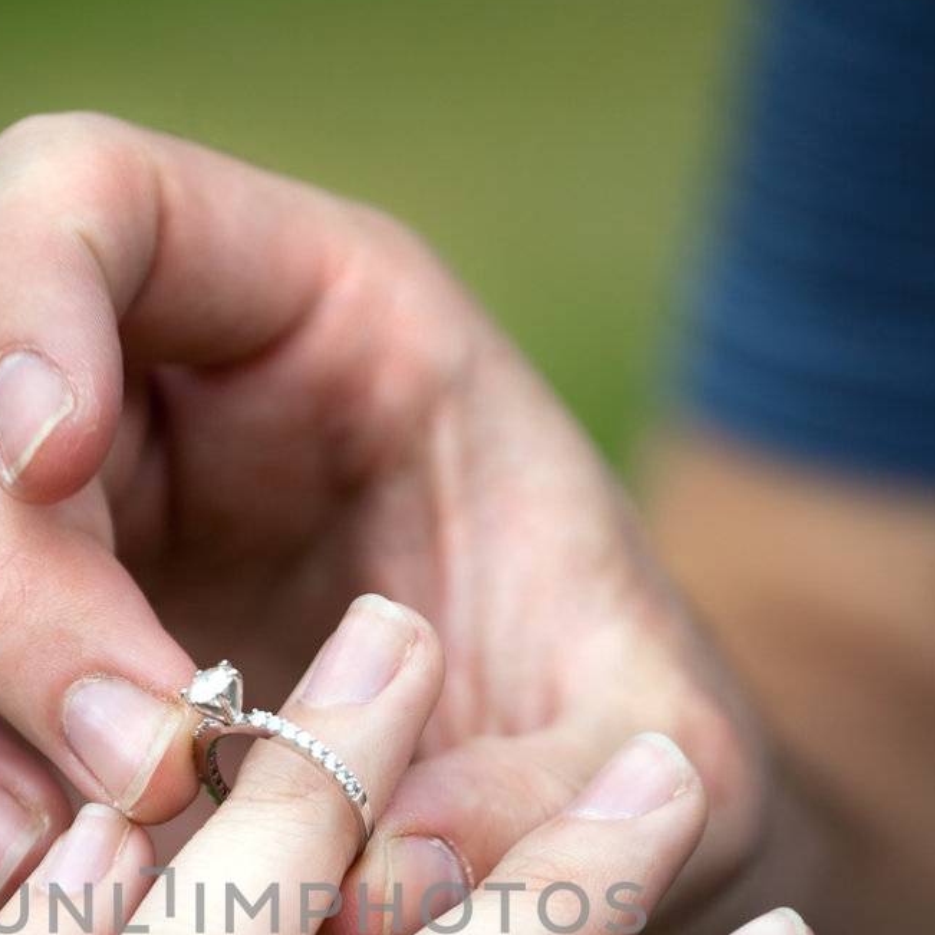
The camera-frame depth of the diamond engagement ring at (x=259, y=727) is 30.0 cm.
